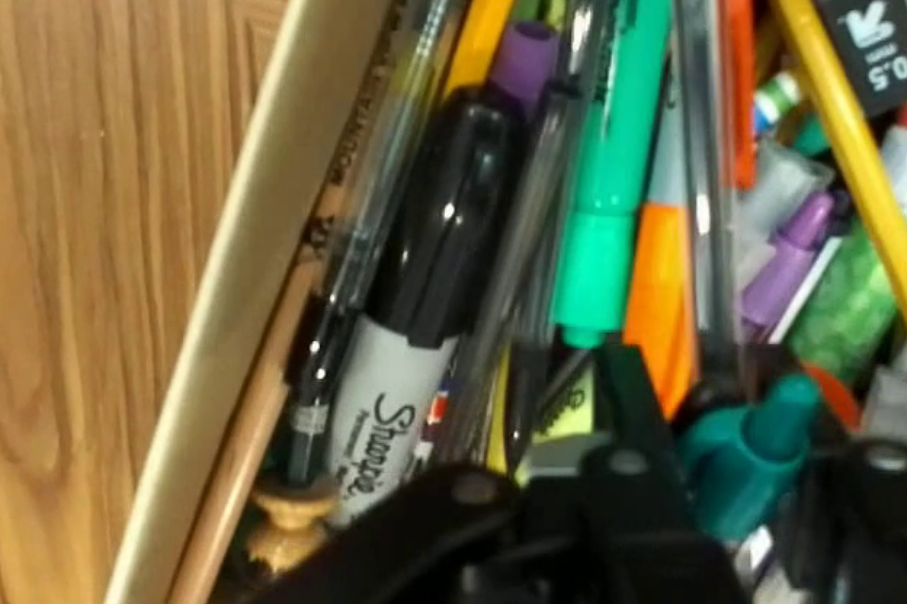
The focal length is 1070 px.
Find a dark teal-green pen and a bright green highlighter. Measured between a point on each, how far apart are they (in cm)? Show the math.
Dark teal-green pen: pixel (750, 463), depth ≈ 14.4 cm
Bright green highlighter: pixel (627, 67), depth ≈ 19.6 cm
Offset in the image plane ≈ 6.6 cm
Depth offset = 19.6 - 14.4 = 5.2 cm
Total distance = √(offset in the image plane² + depth offset²) = √(6.6² + 5.2²) = 8.4 cm
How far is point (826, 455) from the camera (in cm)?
13.3
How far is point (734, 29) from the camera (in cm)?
19.6
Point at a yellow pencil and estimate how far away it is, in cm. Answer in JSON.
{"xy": [877, 198], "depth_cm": 20.2}
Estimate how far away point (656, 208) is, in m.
0.207
